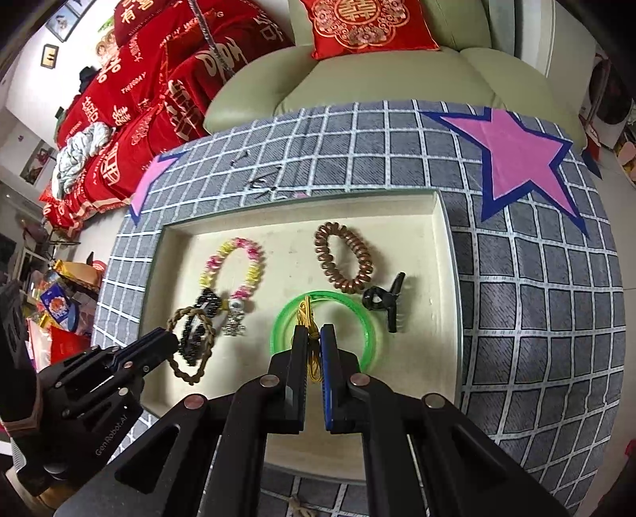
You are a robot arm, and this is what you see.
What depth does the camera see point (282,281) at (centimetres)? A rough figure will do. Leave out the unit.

21

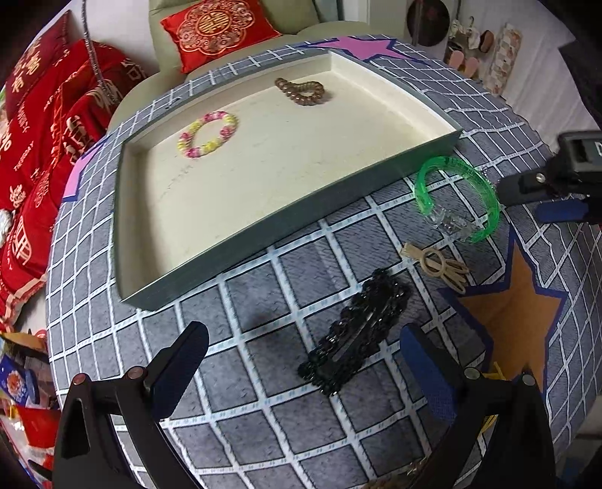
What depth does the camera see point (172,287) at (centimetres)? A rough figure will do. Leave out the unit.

13

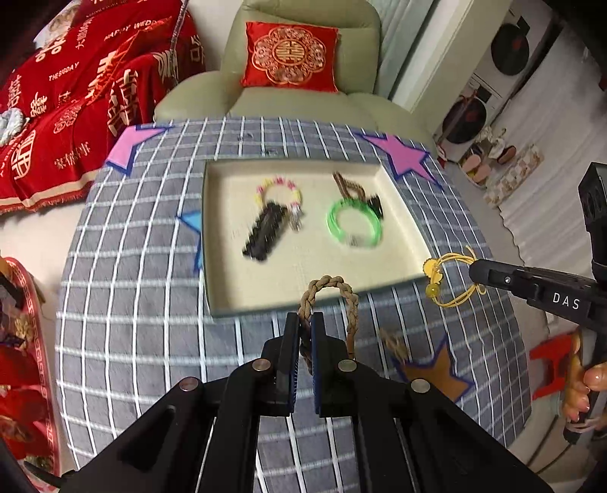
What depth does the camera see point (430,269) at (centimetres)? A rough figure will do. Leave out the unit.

19

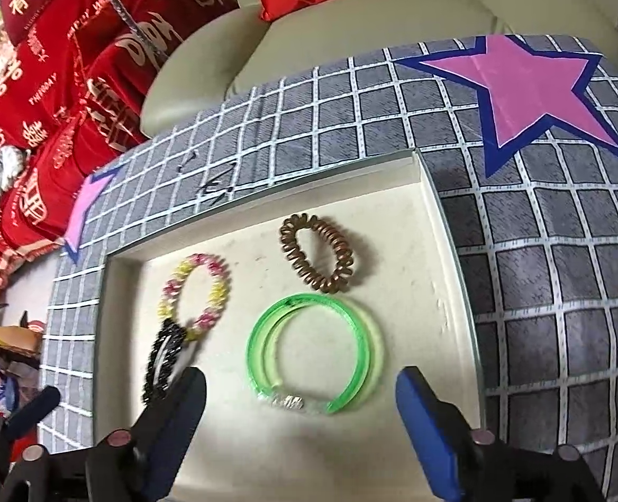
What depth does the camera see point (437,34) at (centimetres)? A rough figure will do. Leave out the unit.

41

